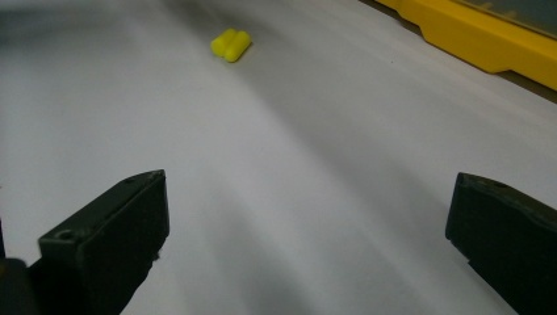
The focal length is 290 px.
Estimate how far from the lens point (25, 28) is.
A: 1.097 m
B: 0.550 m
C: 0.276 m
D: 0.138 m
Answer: C
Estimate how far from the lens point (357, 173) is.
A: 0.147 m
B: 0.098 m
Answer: A
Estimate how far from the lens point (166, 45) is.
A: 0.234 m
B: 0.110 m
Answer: A
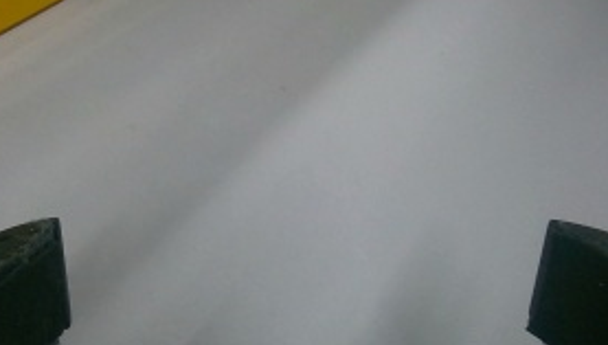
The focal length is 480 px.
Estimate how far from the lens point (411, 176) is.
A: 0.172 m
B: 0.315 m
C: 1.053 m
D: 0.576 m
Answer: A
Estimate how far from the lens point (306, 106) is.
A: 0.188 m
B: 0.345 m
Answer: A
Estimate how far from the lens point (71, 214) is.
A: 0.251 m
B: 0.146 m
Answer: B
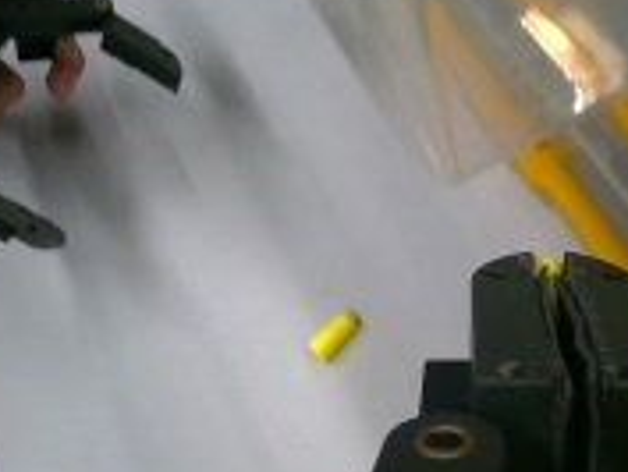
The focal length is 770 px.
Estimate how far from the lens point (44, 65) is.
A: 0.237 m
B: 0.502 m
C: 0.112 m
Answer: B
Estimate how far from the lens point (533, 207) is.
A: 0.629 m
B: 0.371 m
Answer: B
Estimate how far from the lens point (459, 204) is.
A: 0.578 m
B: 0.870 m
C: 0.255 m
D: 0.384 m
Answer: D
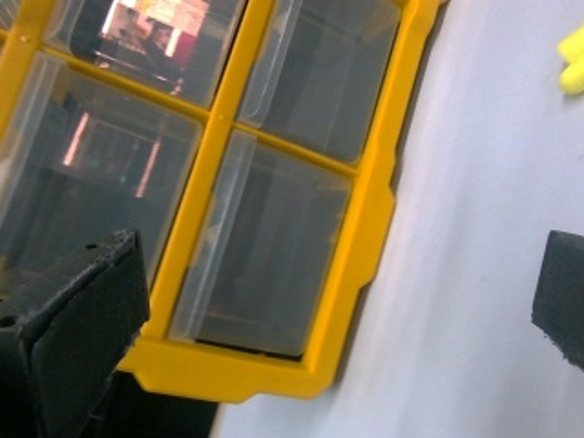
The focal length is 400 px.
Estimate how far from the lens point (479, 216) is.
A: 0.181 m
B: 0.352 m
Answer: A
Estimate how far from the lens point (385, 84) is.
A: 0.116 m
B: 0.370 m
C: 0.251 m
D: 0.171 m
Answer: C
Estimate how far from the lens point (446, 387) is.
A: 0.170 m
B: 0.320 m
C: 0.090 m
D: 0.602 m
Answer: A
